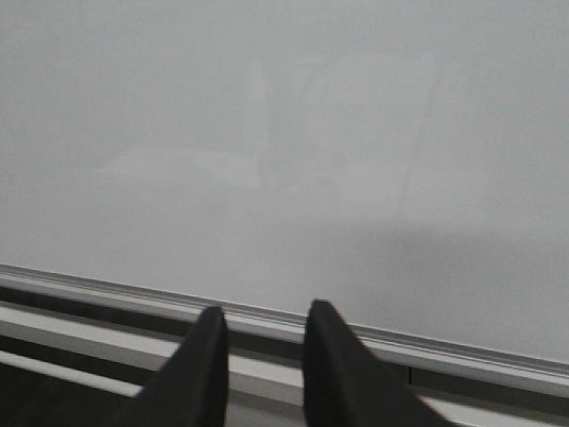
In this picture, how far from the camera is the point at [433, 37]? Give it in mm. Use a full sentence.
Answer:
The range from the camera to the point at [433, 37] is 204 mm.
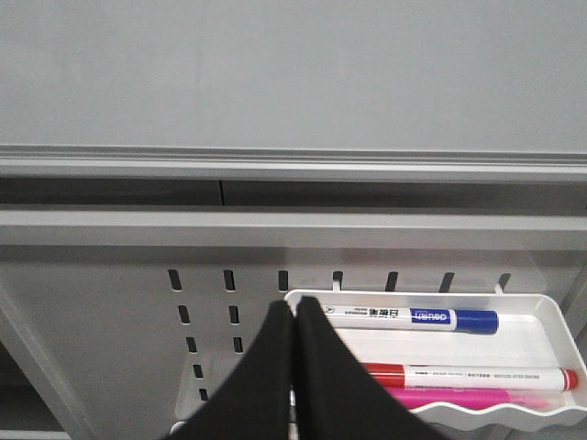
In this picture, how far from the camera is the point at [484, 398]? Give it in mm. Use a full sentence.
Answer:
The range from the camera to the point at [484, 398] is 298 mm.
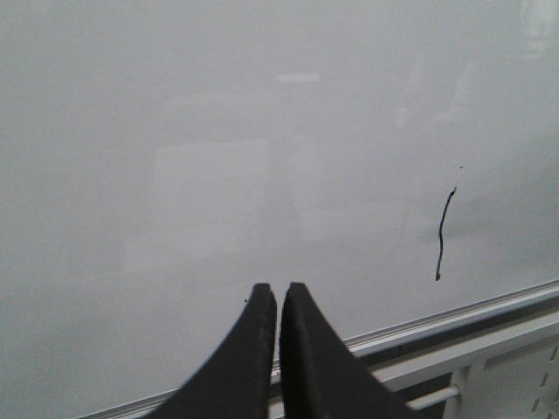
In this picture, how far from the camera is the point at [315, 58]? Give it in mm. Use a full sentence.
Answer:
The range from the camera to the point at [315, 58] is 253 mm.
